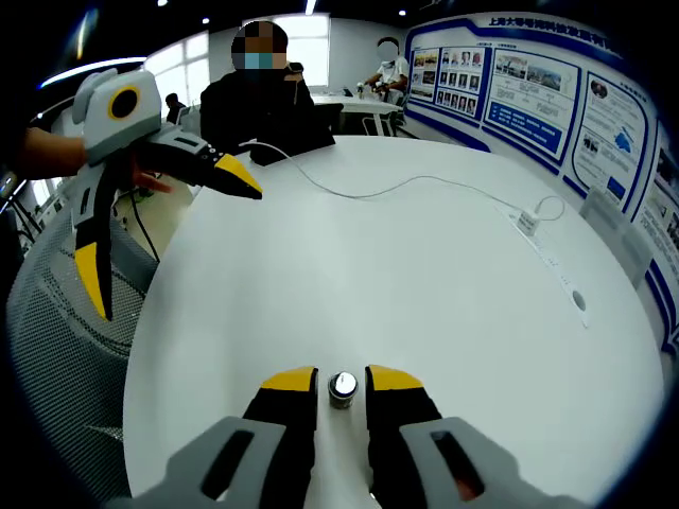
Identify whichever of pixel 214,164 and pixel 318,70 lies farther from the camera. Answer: Pixel 318,70
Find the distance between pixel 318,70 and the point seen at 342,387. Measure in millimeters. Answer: 4657 millimeters
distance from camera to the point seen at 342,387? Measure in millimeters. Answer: 104 millimeters
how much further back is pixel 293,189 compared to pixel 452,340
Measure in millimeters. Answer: 180 millimeters
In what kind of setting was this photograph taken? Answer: It was taken indoors, in a room with tables, windows and display panels on a wall.
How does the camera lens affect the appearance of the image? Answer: The wide-angle lens makes straight edges appear curved and leaves the corners of the image dark.
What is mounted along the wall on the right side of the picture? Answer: Blue and white display panels
